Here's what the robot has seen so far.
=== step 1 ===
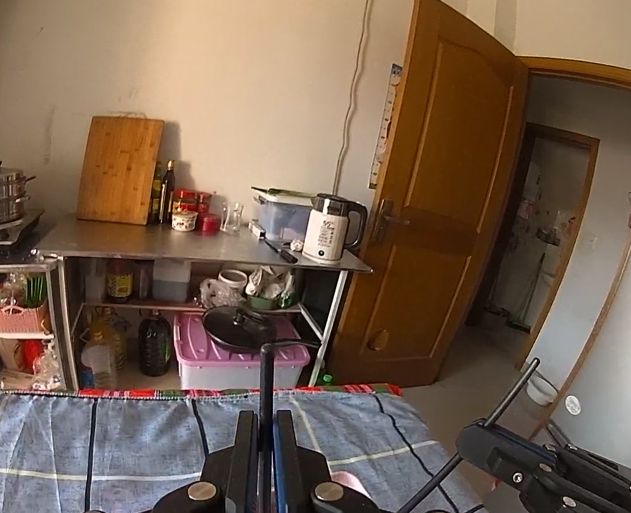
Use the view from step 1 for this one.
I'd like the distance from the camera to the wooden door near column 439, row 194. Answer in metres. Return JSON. {"value_m": 1.5}
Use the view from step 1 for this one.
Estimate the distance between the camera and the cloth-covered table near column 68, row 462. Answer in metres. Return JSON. {"value_m": 0.3}
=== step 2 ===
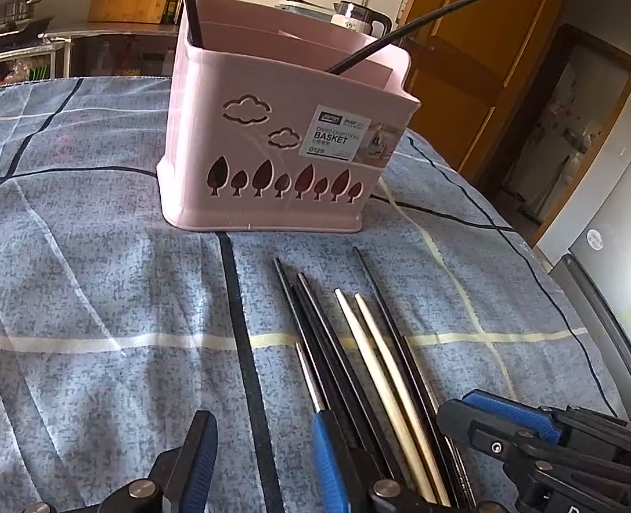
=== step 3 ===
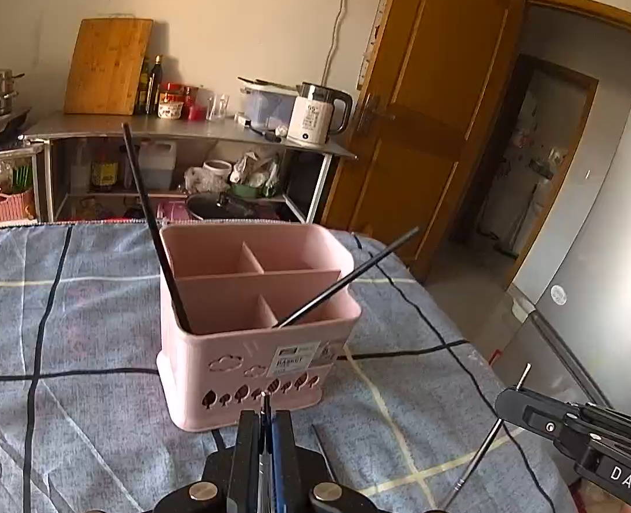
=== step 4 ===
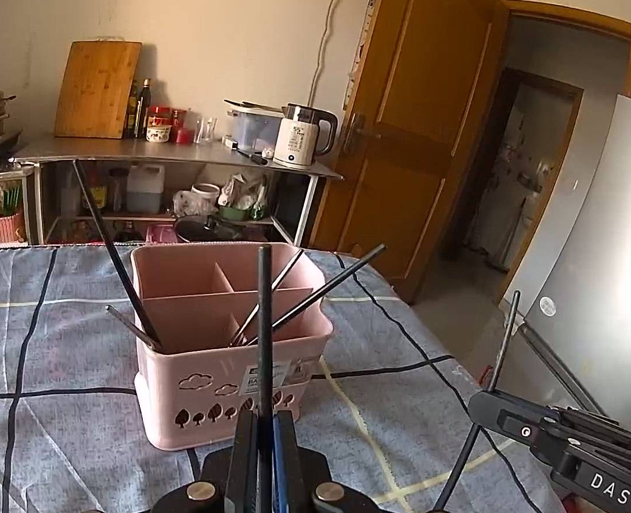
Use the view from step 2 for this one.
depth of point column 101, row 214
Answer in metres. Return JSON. {"value_m": 0.2}
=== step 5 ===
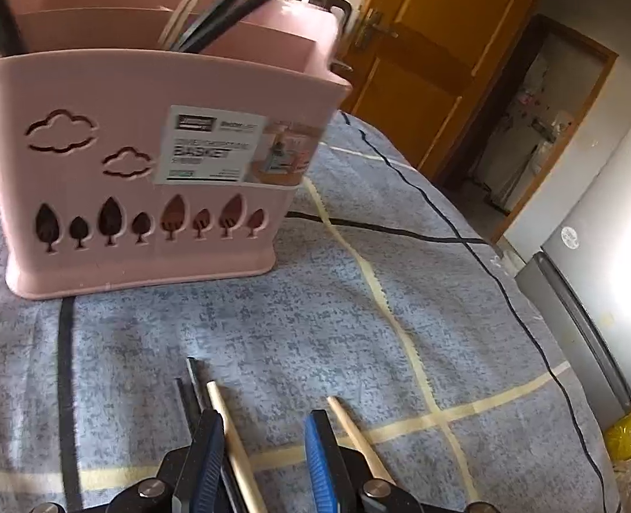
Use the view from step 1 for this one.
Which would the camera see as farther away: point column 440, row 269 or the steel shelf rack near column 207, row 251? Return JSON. {"value": "point column 440, row 269"}
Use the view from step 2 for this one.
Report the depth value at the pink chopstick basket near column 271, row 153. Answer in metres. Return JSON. {"value_m": 0.2}
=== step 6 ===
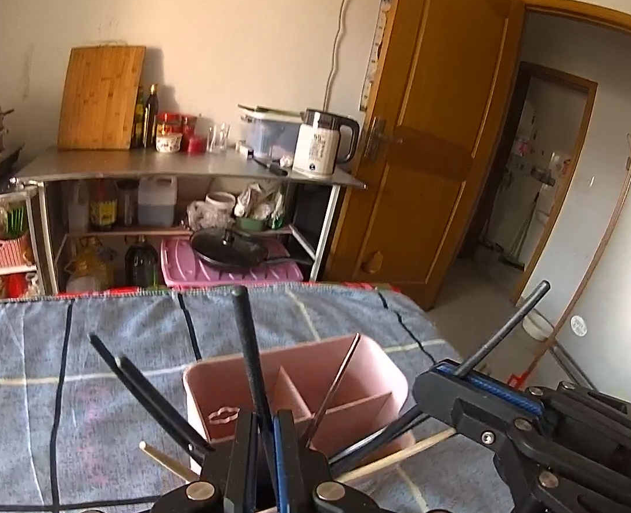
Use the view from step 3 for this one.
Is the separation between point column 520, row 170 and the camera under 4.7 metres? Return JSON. {"value": true}
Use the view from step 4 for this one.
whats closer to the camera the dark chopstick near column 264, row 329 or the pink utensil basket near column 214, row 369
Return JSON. {"value": "dark chopstick"}
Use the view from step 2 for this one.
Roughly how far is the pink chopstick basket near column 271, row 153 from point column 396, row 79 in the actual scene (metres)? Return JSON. {"value_m": 0.1}
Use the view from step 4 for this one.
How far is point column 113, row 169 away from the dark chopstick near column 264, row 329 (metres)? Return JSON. {"value_m": 1.5}
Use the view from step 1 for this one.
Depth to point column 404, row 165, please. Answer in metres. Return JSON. {"value_m": 1.4}
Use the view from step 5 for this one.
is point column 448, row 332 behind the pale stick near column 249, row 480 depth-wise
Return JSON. {"value": true}
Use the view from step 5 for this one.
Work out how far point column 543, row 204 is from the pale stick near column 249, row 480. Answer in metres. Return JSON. {"value_m": 2.9}
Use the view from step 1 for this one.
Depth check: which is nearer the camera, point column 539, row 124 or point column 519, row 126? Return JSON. {"value": "point column 519, row 126"}
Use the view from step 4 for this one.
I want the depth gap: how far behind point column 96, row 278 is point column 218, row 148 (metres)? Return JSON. {"value_m": 1.0}
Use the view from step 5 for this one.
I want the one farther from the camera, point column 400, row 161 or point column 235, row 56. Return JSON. {"value": "point column 400, row 161"}
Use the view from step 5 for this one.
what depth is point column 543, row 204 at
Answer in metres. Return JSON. {"value_m": 2.3}
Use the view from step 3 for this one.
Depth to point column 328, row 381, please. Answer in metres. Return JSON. {"value_m": 0.4}
